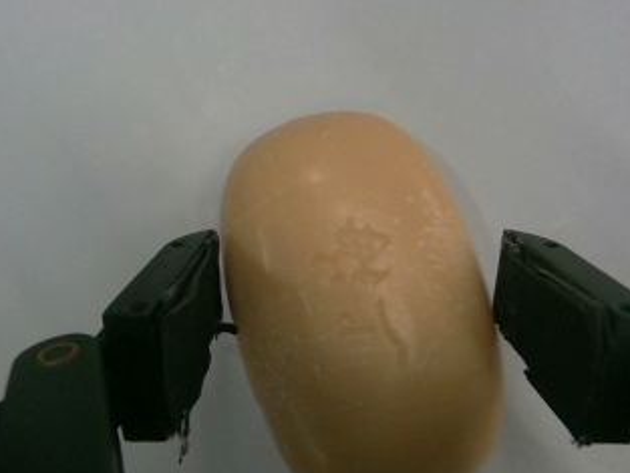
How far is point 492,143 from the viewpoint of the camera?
0.124 metres

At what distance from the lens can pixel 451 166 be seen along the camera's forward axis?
0.404 ft

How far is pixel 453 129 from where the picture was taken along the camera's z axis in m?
0.125

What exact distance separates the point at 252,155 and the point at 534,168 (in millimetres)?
80

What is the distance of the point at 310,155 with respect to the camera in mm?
88

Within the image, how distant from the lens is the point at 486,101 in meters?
0.126

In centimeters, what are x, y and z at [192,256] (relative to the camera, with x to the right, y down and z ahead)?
(-2.3, 0.4, 8.3)

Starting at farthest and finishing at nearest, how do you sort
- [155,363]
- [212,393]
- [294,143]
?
[212,393]
[294,143]
[155,363]

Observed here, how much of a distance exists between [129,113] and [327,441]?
4.16 inches

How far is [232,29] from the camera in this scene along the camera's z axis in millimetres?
133

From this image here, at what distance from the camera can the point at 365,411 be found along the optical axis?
0.249ft

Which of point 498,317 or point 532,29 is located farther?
point 532,29

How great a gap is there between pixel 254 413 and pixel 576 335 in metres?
0.080

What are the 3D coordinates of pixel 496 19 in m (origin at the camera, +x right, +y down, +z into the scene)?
(0.054, -0.065, 0.130)

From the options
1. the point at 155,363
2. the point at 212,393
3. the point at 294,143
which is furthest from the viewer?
the point at 212,393

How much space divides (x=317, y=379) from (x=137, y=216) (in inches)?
2.96

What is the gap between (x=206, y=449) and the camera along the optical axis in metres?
0.115

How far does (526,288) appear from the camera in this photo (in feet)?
0.270

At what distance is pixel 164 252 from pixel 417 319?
50mm

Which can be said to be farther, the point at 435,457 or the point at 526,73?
the point at 526,73

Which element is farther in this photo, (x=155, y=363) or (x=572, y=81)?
(x=572, y=81)

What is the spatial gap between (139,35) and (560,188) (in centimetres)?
13.2

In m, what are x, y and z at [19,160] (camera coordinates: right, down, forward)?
(-0.086, -0.022, 0.128)
